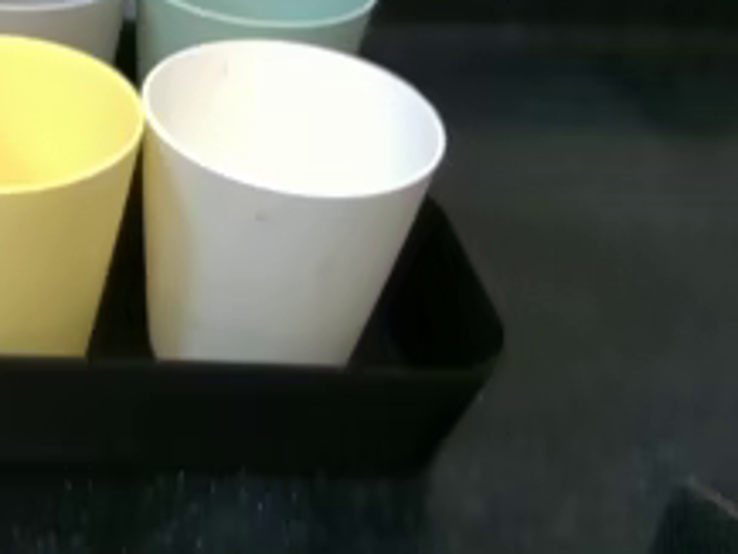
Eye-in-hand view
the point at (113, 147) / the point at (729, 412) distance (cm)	20.3
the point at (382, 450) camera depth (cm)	30.1
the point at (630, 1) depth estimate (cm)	55.8
